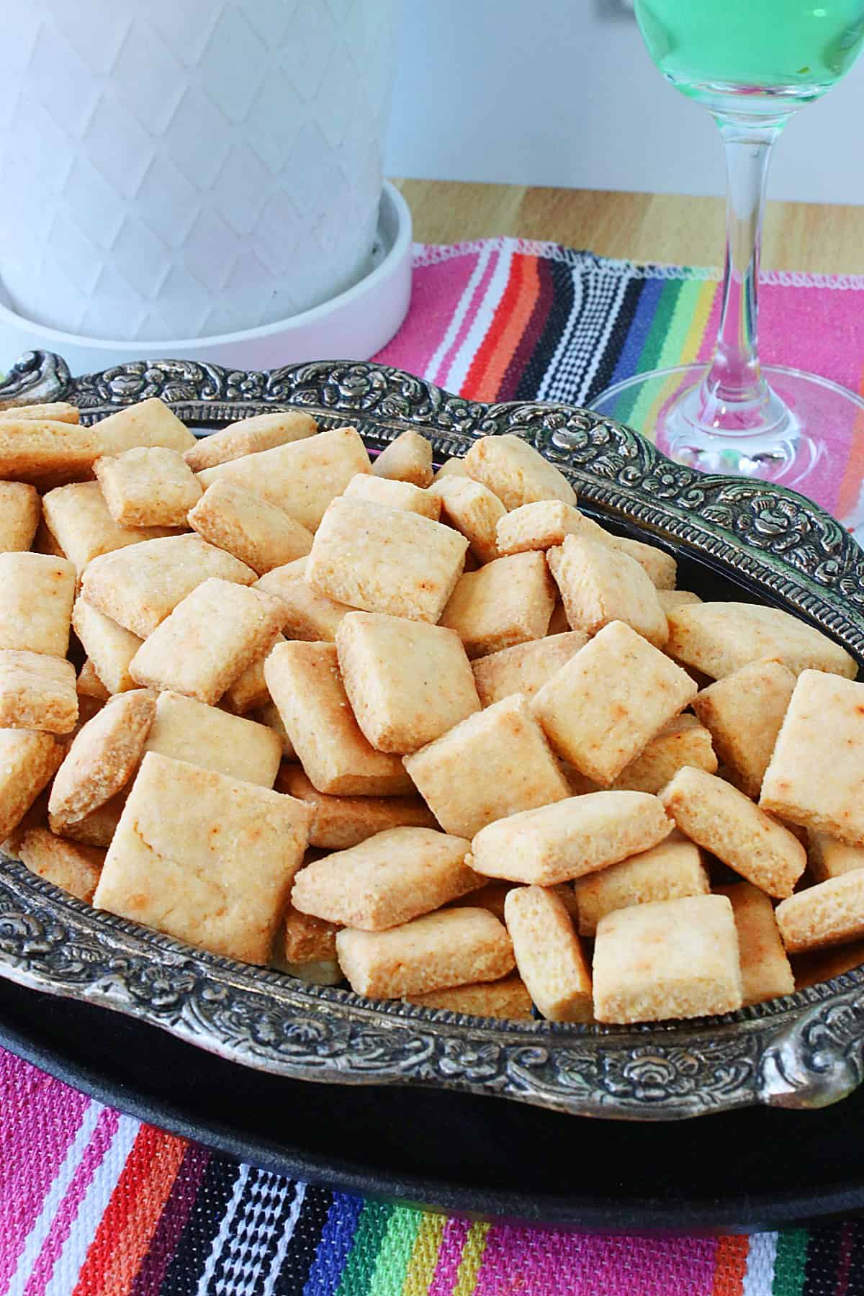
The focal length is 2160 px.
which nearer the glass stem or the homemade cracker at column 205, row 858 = The homemade cracker
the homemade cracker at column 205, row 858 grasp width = 3.2 centimetres
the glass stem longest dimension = 7.8 centimetres
